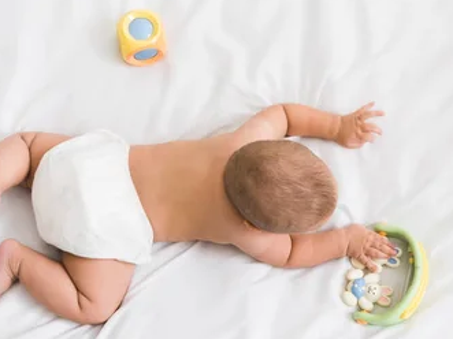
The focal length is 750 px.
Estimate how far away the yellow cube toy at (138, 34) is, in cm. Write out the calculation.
Opposite edges: (141, 9), (141, 66)
Real size ≈ 10.1 cm
Apparent size = 66 - 9 = 57 px
Depth = focal length * real size / apparent size = 750 * 10.1 / 57 = 132.9 cm
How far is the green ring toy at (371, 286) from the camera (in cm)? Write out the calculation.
Opposite edges: (384, 224), (384, 326)
Real size ≈ 15.8 cm
Apparent size = 326 - 224 = 102 px
Depth = focal length * real size / apparent size = 750 * 15.8 / 102 = 116.2 cm
